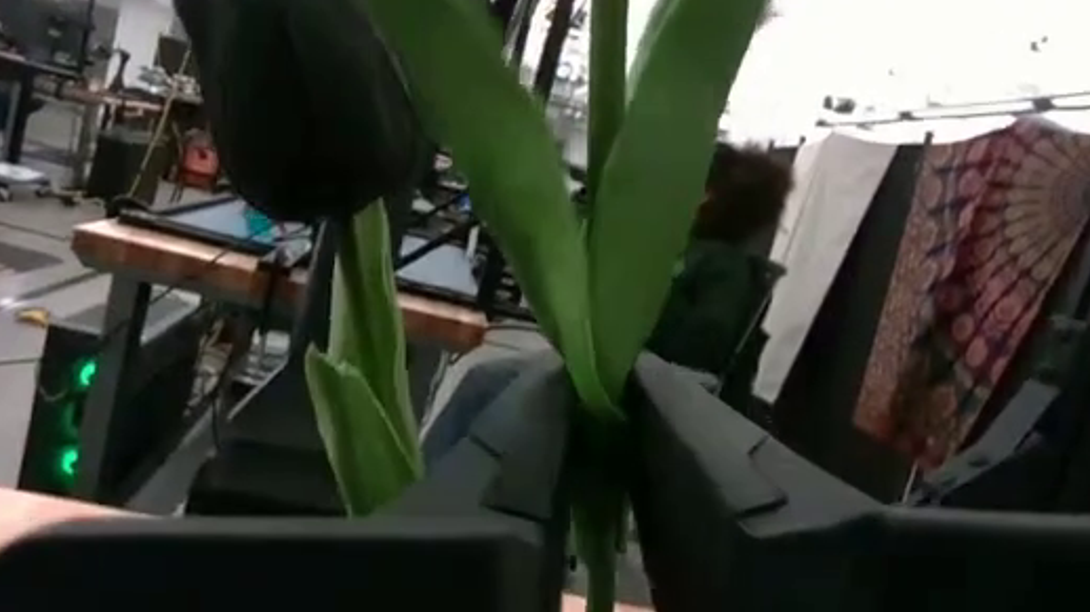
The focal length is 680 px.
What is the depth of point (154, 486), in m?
1.667
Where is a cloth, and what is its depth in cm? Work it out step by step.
Pixel: (1011, 186)
Edges: (874, 436), (1042, 120)
Size in the image = sqrt((1042 - 874)^2 + (436 - 120)^2) = 358 px
True size: about 131.0 cm
Distance = focal length * true size / size in the image = 680 * 131.0 / 358 = 248.8 cm
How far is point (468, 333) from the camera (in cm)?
133.6
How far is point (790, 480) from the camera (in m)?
0.065
